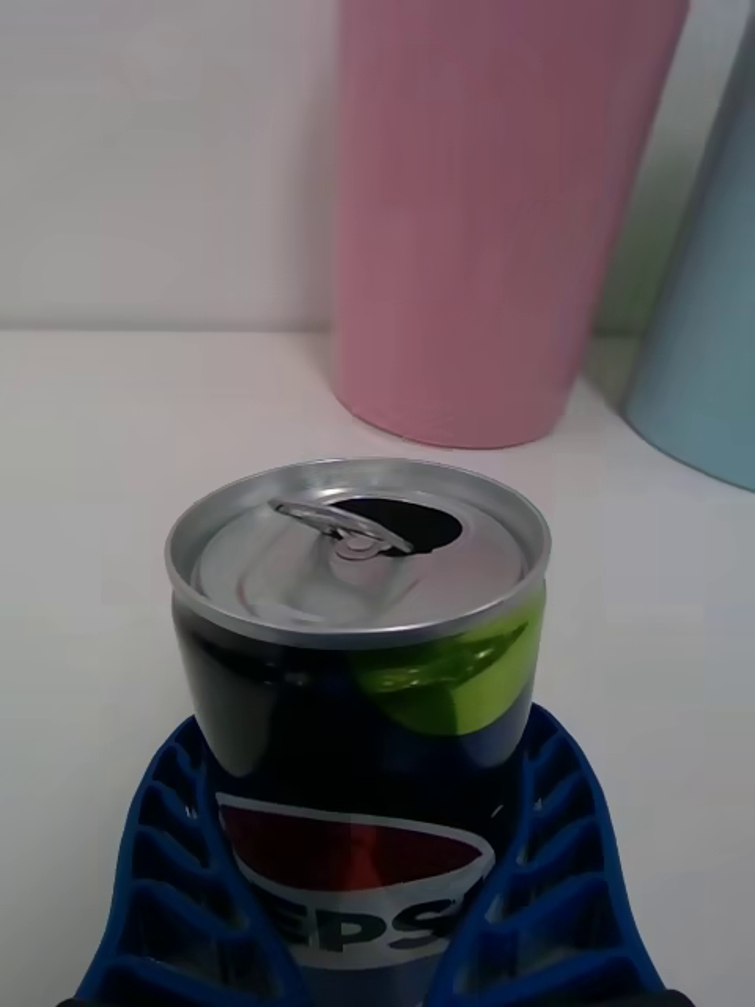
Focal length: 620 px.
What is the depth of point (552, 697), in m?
0.212
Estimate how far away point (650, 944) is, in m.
0.154
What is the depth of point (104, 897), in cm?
15.4
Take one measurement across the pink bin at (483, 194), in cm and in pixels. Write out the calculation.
Physical span ≈ 13.5 cm
Edge pixels: (339, 221), (619, 224)
Apparent span = √((619 - 339)² + (224 - 221)²) = 280 px
